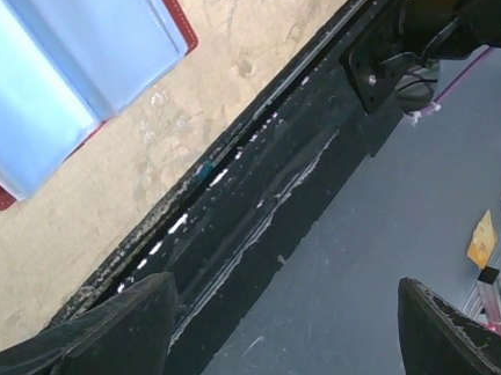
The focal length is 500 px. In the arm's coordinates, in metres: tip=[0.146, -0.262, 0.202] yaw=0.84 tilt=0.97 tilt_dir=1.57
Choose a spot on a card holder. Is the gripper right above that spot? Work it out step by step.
Card holder: at (77, 31)
Going straight down, the gripper lands at: (48, 188)
Gap right in the picture ≈ 0.025 m
Gap up in the picture ≈ 0.080 m
Picture right, in the arm's axes = (cos(yaw), sin(yaw)) = (cos(0.84), sin(0.84)) = (0.667, 0.745)
Picture up, in the arm's axes = (-sin(yaw), cos(yaw)) = (-0.745, 0.667)
Move = gap right × picture right + gap up × picture up = 0.025 × (0.667, 0.745) + 0.080 × (-0.745, 0.667) = (-0.043, 0.072) m
Goal = tip + move = (0.146, -0.262) + (-0.043, 0.072) = (0.103, -0.190) m
Distance to move = √((-0.043)² + 0.072²) = 0.084 m
Lined up (within 0.02 m)? 0.084 ≥ 0.02, so no
